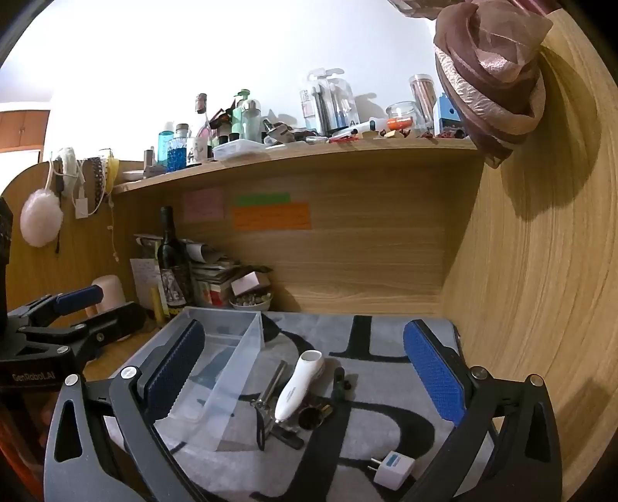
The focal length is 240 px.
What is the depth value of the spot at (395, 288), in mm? It's about 535 millimetres away.
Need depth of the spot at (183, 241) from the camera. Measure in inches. That's 19.6 inches.
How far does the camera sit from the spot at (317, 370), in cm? About 33.1 centimetres.
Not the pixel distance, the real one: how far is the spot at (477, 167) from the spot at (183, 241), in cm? Just about 59.6 centimetres.
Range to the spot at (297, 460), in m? 0.194 metres, roughly.
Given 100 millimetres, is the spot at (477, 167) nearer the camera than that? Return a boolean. False
